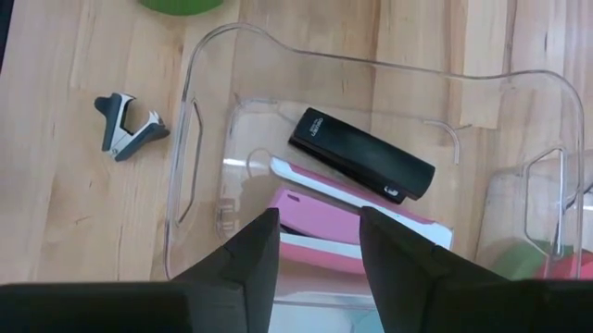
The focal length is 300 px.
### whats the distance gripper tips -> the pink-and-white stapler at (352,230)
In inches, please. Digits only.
5.8

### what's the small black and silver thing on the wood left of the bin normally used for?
Removing staples

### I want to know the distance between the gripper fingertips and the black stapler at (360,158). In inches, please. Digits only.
5.5

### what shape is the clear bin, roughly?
Rectangular with rounded corners

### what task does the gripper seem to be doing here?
Picking or placing staplers in a clear bin

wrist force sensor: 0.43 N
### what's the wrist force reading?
0.43 N

